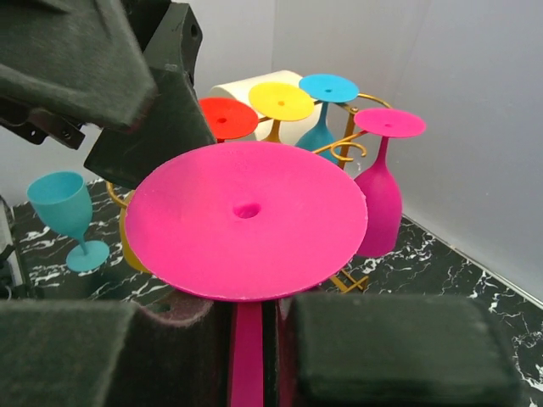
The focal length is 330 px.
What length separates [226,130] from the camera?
0.322 metres

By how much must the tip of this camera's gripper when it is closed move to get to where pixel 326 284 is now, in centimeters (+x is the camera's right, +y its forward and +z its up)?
(10.6, 45.4, -12.4)

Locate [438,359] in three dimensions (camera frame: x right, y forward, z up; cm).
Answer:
(1.5, 3.0, -1.4)

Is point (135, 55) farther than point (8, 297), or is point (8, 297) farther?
point (8, 297)

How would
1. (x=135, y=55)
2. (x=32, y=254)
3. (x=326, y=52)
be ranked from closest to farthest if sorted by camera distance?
(x=135, y=55) → (x=32, y=254) → (x=326, y=52)

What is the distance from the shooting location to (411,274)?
63.1 cm

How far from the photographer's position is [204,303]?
0.075 metres

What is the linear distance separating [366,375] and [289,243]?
63 mm

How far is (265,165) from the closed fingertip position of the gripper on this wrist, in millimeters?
43

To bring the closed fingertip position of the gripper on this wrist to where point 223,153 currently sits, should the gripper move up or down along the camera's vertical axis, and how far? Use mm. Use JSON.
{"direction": "up", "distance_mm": 36}

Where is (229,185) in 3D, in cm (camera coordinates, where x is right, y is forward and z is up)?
(-1.4, 11.1, 0.7)

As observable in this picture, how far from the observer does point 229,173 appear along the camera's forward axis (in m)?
0.116

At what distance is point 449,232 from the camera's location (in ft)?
2.324

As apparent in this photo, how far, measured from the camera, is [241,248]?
90 millimetres

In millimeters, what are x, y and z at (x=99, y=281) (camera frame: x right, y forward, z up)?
(-303, 582, -131)

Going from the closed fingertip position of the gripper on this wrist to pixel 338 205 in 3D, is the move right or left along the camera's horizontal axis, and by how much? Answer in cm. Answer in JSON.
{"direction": "right", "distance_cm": 2.9}

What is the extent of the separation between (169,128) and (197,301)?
9.1 centimetres

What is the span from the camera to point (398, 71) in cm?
68.6

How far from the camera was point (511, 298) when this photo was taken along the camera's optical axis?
59.9 cm

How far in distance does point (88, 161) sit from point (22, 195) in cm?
77.9

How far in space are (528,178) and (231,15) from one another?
731 millimetres

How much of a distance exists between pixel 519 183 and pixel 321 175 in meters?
0.624

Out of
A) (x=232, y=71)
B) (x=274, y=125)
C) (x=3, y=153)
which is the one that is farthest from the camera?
(x=232, y=71)

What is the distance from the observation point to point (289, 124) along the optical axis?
62.6 centimetres

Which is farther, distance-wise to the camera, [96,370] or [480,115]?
[480,115]

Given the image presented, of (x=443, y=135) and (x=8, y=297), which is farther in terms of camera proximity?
(x=443, y=135)

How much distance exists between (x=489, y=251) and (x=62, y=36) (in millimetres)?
763
